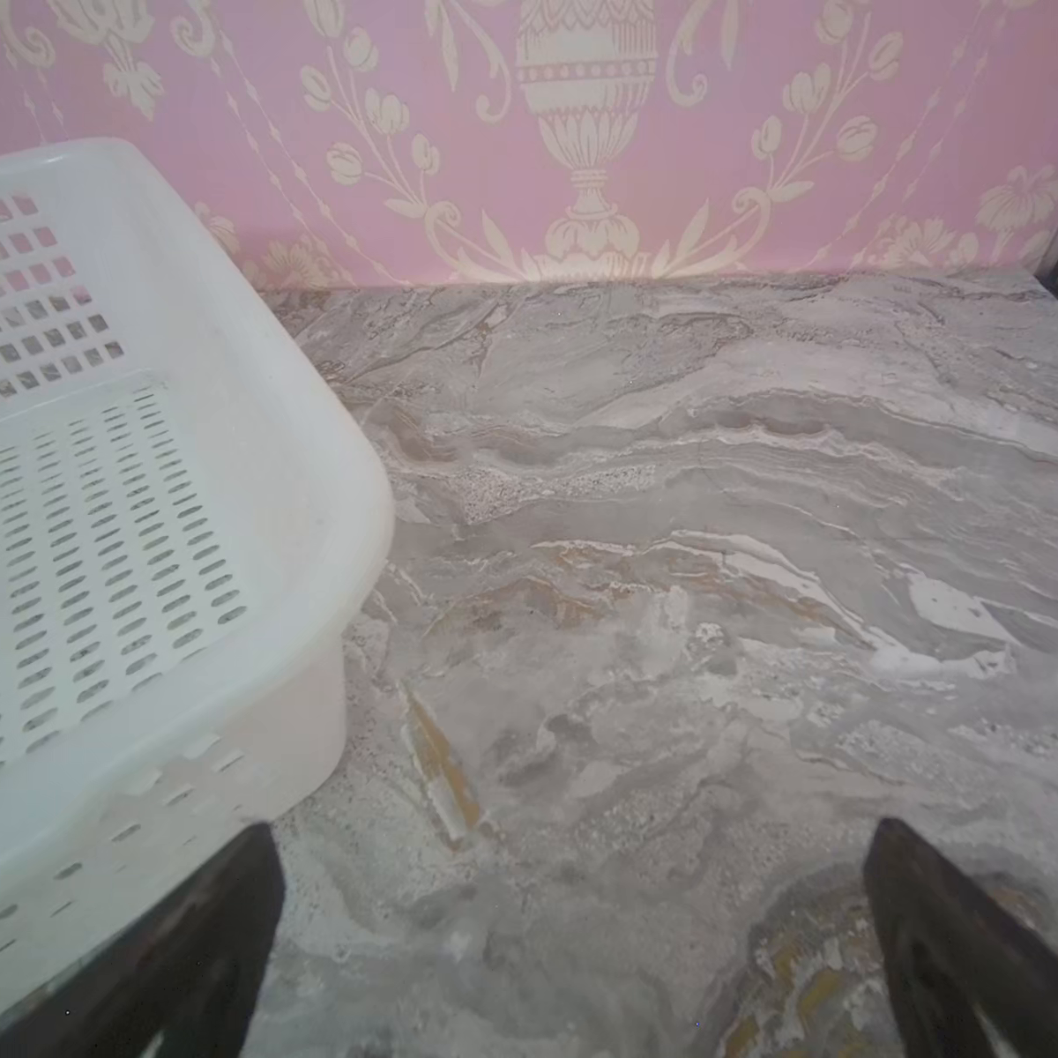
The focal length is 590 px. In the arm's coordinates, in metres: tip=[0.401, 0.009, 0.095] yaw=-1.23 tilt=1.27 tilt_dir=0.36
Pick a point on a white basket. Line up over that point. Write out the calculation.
White basket: at (55, 501)
Where the gripper would land: (580, 972)
Error right in the picture: about -0.237 m
Error up in the picture: about 0.168 m
Picture right, in the arm's axes = (cos(yaw), sin(yaw)) = (cos(-1.23), sin(-1.23)) = (0.334, -0.942)
Picture up, in the arm's axes = (-sin(yaw), cos(yaw)) = (0.942, 0.334)
Move = error right * picture right + error up * picture up = -0.237 * (0.334, -0.942) + 0.168 * (0.942, 0.334) = (0.079, 0.279) m
Target = tip + move = (0.401, 0.009) + (0.079, 0.279) = (0.480, 0.288) m
Distance to move = sqrt(0.079^2 + 0.279^2) = 0.290 m
Already lined up (within 0.02 m)? 0.290 >= 0.02, so no
